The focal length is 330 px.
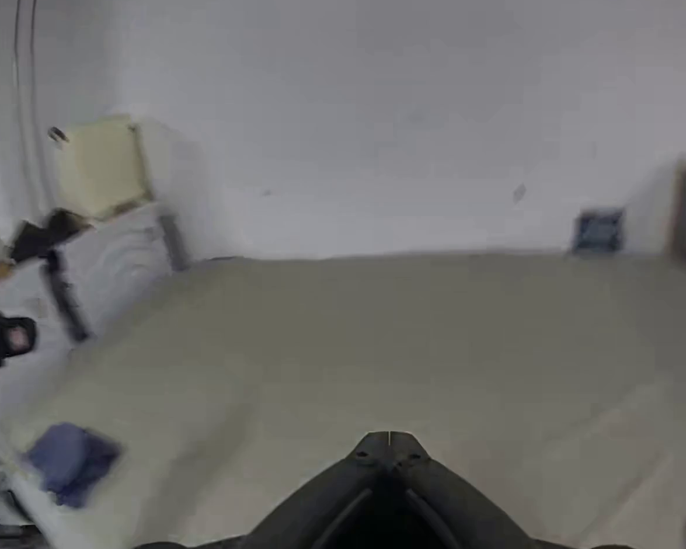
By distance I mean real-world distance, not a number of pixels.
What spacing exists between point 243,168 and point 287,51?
517mm

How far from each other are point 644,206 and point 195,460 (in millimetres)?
1471

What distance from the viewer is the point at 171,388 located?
0.67 metres

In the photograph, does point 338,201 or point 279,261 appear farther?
point 279,261

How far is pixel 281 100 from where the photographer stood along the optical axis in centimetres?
117.4

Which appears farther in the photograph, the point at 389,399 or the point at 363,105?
the point at 363,105

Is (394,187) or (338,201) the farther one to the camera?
(338,201)

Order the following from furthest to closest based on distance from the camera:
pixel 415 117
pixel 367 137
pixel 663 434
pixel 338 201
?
pixel 338 201 → pixel 367 137 → pixel 415 117 → pixel 663 434

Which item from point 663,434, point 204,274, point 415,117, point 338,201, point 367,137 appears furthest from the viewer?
point 204,274

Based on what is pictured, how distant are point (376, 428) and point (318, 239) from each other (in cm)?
97.0

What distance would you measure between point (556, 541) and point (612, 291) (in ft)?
2.22

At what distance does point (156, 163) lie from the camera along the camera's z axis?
1.53 meters

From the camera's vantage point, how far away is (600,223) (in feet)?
3.02

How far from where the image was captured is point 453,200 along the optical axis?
3.619ft

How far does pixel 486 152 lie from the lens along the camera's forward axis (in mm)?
996

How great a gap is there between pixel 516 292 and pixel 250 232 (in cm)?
114.8

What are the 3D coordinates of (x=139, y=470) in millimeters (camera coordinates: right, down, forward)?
(-385, 342, 467)

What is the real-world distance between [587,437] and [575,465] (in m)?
0.06

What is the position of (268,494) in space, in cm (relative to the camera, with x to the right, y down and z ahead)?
(-11.9, 31.4, 40.7)

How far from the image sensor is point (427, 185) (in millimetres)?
1116

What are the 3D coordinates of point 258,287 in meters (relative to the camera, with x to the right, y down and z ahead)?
(-0.294, 0.043, 1.131)

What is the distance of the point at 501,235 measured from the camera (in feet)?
3.57

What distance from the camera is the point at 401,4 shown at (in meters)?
0.87
